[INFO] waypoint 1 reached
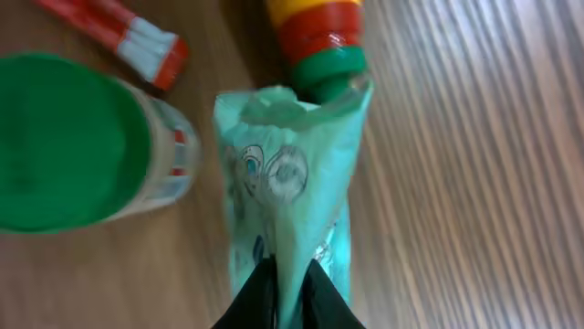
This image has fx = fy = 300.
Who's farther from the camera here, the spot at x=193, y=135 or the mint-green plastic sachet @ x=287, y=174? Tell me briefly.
The spot at x=193, y=135 is deeper.
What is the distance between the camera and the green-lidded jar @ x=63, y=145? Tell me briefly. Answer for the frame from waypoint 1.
Its depth is about 9.4 cm.
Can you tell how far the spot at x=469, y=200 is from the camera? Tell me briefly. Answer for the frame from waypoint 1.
Maybe 17.8 cm.
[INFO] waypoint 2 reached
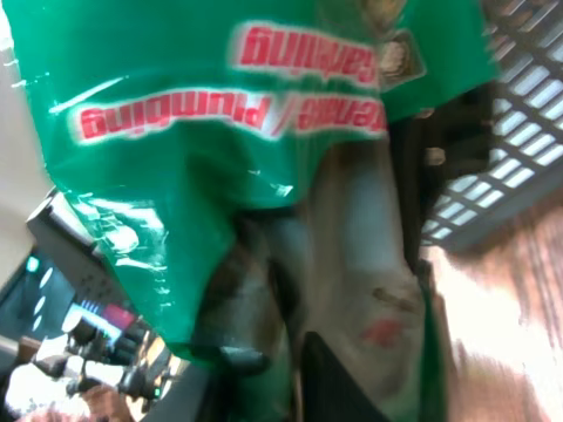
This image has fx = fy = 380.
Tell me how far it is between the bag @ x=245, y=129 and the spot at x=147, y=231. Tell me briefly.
I'd say 2.6 cm.
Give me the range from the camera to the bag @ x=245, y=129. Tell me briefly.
Estimated at 7.1 cm.
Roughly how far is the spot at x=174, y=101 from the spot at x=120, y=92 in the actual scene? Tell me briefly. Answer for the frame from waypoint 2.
Roughly 0.9 cm in a straight line.
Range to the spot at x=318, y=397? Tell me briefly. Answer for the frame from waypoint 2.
6.6 cm, roughly.
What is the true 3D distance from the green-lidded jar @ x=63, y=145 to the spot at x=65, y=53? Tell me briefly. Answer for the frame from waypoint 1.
I'd say 14.2 cm.
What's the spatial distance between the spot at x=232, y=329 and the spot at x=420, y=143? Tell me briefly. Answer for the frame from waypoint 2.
About 10.5 cm, straight-line.
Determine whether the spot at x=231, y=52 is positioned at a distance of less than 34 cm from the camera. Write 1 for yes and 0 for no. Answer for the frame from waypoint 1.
1
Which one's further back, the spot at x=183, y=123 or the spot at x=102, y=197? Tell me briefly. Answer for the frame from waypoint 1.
Looks like the spot at x=183, y=123.
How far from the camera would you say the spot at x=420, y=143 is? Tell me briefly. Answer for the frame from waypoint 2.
That's 14.2 cm.
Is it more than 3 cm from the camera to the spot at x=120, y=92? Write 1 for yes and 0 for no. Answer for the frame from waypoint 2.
1
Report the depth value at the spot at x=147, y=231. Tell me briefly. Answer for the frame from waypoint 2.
Depth: 6.8 cm.
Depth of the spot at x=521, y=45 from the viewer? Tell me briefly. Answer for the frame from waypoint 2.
Maybe 32.8 cm.
